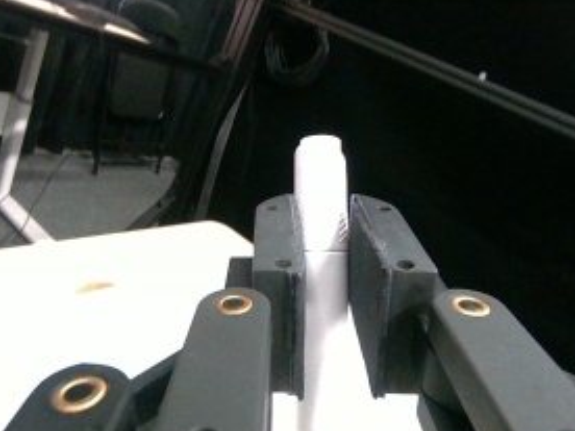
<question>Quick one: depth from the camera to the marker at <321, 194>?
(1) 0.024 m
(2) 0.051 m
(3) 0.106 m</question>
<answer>(3) 0.106 m</answer>
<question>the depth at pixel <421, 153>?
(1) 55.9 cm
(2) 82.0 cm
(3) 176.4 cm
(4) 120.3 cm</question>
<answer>(4) 120.3 cm</answer>
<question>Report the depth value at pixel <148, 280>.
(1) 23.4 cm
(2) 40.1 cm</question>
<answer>(2) 40.1 cm</answer>
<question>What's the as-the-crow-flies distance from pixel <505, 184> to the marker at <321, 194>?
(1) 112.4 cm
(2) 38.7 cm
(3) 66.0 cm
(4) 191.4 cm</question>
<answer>(1) 112.4 cm</answer>
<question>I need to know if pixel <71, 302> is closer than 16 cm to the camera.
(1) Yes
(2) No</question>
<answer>(2) No</answer>
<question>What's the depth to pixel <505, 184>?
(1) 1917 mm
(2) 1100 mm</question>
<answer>(2) 1100 mm</answer>
